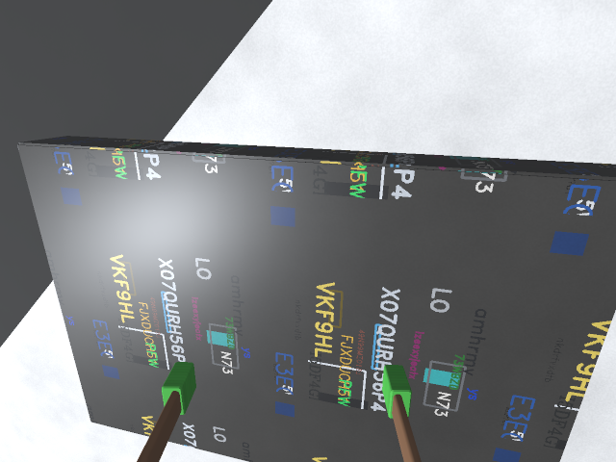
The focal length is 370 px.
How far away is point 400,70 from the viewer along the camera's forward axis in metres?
0.14

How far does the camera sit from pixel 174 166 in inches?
5.78

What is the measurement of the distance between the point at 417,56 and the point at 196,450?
0.875 feet

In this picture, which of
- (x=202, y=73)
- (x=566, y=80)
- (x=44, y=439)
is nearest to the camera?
(x=566, y=80)

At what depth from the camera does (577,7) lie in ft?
0.40

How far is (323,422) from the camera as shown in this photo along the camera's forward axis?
175 millimetres

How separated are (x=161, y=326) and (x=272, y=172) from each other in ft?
0.32

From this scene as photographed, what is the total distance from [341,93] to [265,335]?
108mm

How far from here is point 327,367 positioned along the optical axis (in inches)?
6.43

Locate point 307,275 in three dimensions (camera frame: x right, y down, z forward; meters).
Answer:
(0.000, 0.018, 0.150)

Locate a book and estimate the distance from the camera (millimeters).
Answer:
[329,293], 150 millimeters

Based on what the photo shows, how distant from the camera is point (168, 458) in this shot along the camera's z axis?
259 millimetres

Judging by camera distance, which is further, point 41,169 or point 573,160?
point 41,169

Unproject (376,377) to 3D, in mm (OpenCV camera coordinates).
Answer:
(30, 63, 159)

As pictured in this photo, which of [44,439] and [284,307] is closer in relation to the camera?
[284,307]

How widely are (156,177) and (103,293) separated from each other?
0.07m

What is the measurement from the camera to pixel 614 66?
12.4 centimetres

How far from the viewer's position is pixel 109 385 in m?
0.20
